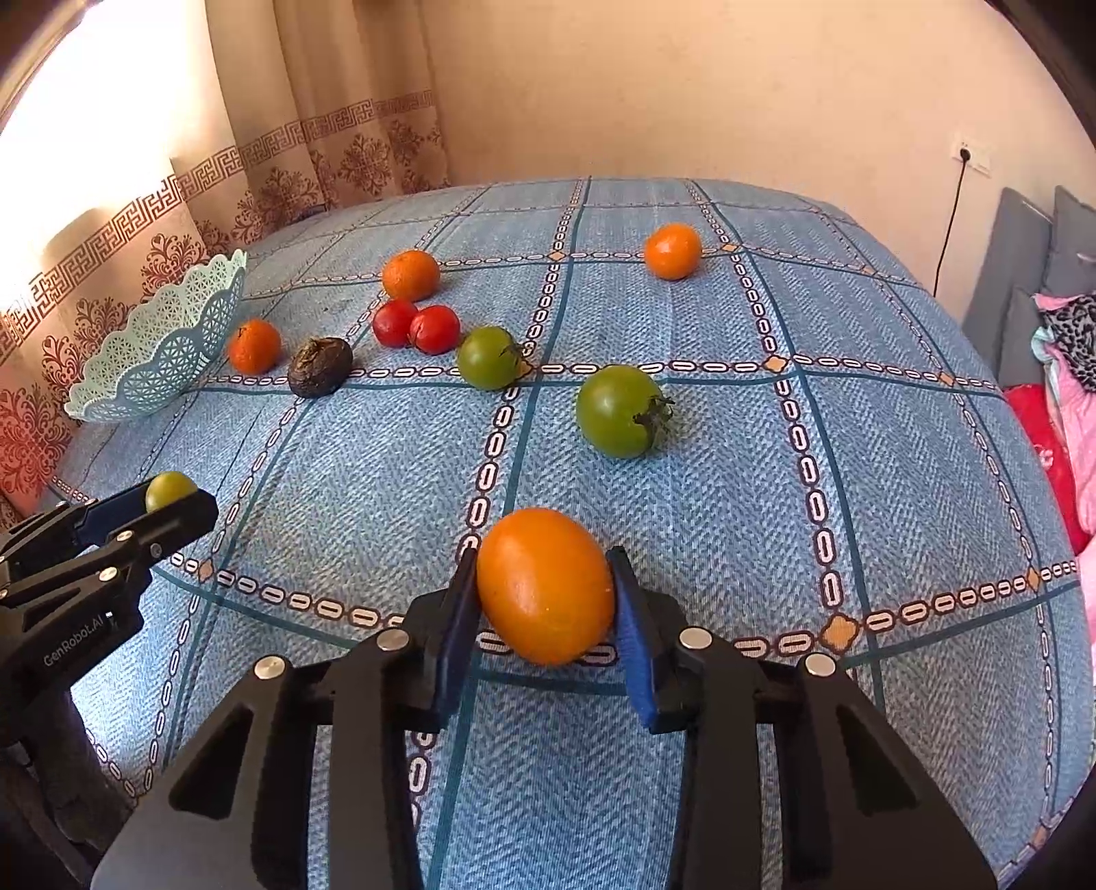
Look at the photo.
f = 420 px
(1) To grasp the smooth orange fruit located at (542, 569), what opening width is needed? Measure in centimetres. Format: JSON
Solution: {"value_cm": 3.3}
(2) What's the camera's distance to the smooth orange fruit located at (542, 569)? Measure in centimetres. Format: JSON
Solution: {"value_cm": 9.8}
(3) Q: distance between the dark wrinkled fruit located at (321, 363) and the smooth orange fruit located at (542, 569)? Measure in centimetres. Format: JSON
Solution: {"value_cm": 17.7}
